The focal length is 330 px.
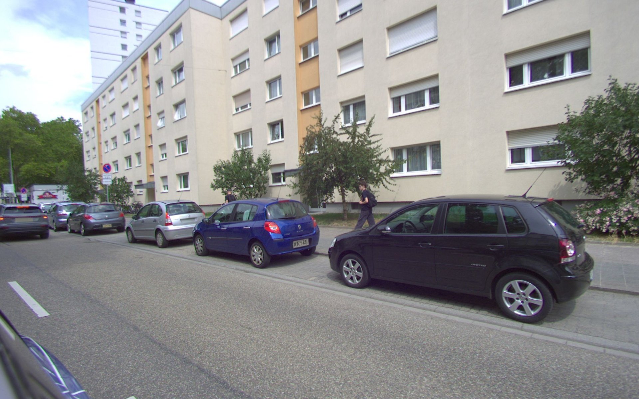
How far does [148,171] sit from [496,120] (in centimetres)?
3024

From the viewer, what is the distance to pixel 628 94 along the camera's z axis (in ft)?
26.9

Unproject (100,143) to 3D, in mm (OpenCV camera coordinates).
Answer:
(-29122, -7206, 45117)

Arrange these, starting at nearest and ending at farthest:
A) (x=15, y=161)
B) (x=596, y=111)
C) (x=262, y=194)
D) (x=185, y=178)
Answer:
(x=596, y=111)
(x=262, y=194)
(x=185, y=178)
(x=15, y=161)

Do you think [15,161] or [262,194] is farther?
[15,161]

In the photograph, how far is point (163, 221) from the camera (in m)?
10.5

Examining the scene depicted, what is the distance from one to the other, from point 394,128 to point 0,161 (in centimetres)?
6965

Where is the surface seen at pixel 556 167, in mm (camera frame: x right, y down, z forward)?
(8143, -997, 11171)

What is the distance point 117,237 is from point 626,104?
18.1 m

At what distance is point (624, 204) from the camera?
26.6 feet

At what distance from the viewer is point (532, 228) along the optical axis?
3821 mm

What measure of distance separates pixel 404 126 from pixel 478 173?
386 cm

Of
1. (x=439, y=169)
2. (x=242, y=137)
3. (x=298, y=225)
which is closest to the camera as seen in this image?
(x=298, y=225)

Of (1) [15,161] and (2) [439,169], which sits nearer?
(2) [439,169]

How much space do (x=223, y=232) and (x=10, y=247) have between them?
10301 mm

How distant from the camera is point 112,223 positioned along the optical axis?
15840 millimetres

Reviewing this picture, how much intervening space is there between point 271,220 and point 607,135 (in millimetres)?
9466

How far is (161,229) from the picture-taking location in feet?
34.8

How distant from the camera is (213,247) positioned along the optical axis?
8470mm

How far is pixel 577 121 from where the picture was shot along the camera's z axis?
8.97 meters

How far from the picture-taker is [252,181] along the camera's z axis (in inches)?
805

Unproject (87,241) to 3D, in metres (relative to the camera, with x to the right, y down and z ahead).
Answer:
(-9.46, 1.75, 13.85)

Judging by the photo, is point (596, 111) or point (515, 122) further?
point (515, 122)
